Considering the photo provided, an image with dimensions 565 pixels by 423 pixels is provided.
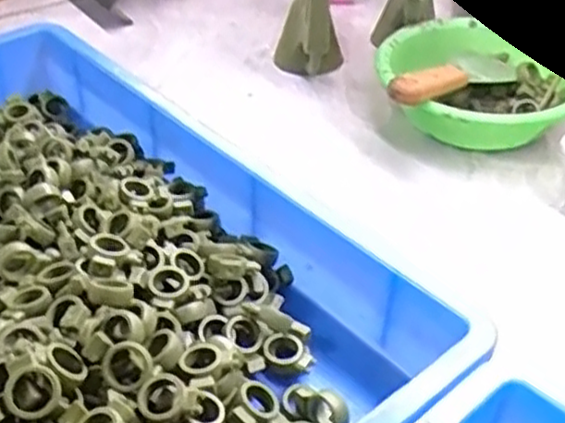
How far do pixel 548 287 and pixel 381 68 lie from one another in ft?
0.835

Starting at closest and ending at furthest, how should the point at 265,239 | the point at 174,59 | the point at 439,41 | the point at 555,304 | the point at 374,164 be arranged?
the point at 265,239, the point at 555,304, the point at 374,164, the point at 439,41, the point at 174,59

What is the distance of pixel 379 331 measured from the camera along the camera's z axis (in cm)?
49.0

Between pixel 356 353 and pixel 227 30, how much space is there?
52.0 centimetres

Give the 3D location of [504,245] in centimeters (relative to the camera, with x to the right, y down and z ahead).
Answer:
(18.9, 2.9, 62.9)

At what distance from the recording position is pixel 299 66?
0.786m

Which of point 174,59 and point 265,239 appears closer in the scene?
point 265,239

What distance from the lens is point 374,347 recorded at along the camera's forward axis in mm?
500

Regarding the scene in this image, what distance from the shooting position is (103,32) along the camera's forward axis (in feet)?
2.911

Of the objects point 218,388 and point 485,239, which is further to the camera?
point 485,239

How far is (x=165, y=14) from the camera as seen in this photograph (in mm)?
927

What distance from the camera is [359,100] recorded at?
77.7cm

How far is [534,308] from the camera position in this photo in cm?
61.6

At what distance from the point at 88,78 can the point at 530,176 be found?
1.380 feet

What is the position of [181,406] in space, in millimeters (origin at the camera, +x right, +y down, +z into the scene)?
(-53, 103, 384)

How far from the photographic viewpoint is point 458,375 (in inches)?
15.65

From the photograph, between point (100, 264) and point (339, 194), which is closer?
point (100, 264)

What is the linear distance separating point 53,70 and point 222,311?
37.4cm

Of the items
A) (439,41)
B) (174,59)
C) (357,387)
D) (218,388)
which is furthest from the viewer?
(174,59)

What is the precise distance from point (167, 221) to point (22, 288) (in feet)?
0.403

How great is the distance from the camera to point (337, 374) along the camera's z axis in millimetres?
486

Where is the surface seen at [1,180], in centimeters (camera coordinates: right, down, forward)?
(-21.5, -2.4, 55.3)

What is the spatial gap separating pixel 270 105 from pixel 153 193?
0.234 meters
